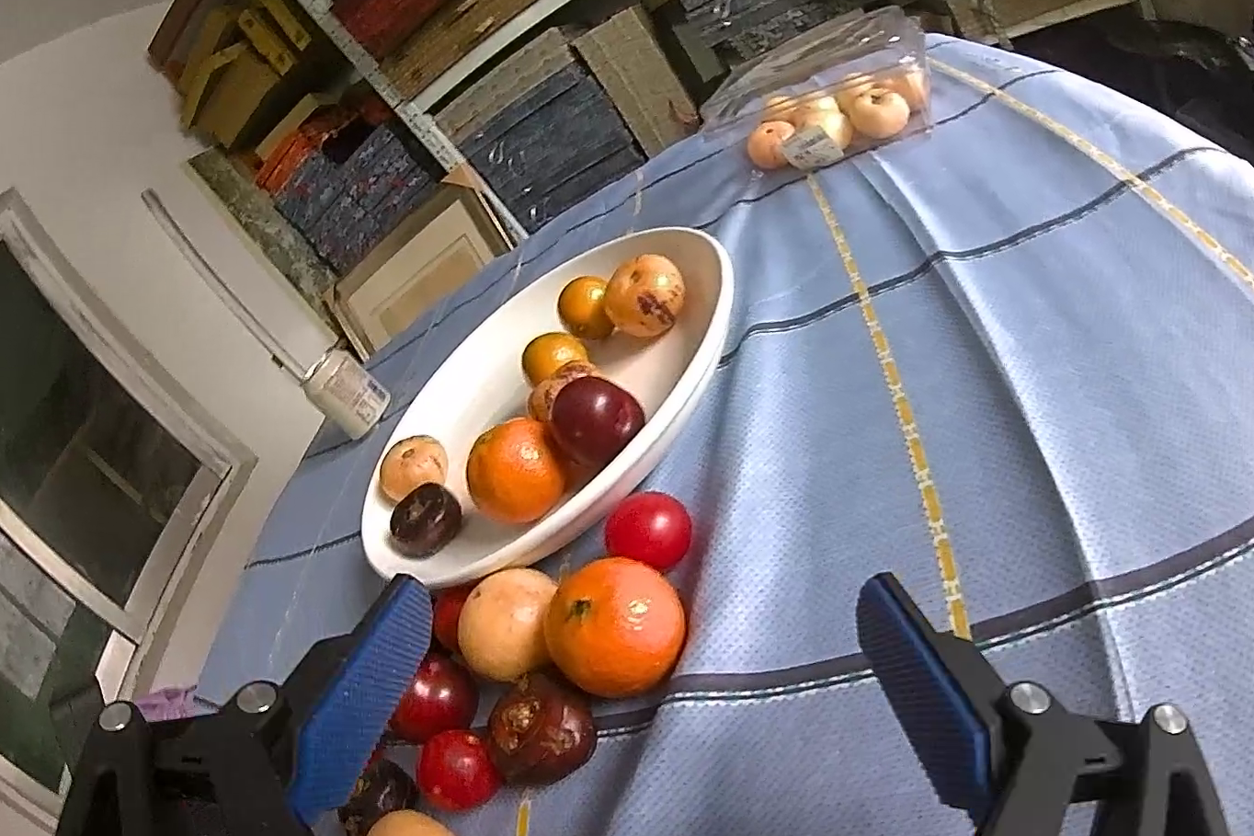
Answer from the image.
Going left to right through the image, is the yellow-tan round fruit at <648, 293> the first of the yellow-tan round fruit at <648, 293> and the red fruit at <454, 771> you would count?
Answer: no
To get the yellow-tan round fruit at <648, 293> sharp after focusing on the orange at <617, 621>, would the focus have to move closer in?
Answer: no
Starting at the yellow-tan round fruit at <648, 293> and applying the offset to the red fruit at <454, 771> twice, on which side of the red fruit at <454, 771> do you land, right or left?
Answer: left
